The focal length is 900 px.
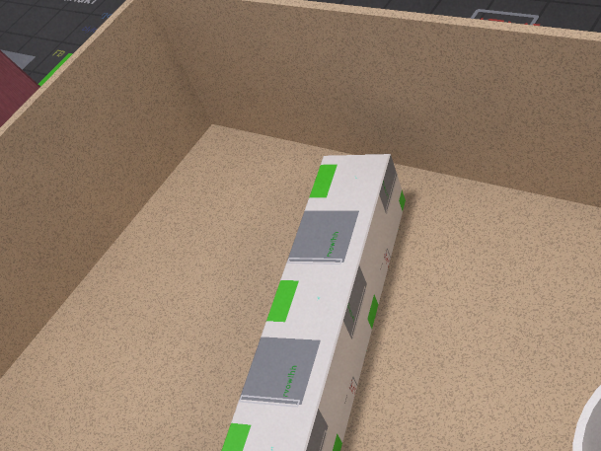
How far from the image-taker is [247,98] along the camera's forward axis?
0.606 m

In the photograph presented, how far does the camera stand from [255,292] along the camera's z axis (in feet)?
1.753

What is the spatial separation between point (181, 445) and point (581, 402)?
0.677 ft

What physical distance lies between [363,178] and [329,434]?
15.1cm

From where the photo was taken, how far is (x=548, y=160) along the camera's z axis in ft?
1.615

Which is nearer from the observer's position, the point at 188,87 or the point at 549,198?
the point at 549,198

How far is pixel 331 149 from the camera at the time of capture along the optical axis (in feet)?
1.963

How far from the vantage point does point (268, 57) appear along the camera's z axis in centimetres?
55.9

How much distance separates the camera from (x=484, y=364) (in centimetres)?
45.5

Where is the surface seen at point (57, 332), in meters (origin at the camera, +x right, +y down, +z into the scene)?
(-0.151, 0.066, 0.563)

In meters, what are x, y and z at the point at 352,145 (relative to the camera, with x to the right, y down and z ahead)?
(0.034, -0.052, 0.582)

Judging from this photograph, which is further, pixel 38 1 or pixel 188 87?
pixel 38 1

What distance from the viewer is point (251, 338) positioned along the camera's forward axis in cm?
51.2

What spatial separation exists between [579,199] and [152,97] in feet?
0.926

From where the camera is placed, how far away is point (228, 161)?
62.3 centimetres

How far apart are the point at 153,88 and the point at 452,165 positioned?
205mm
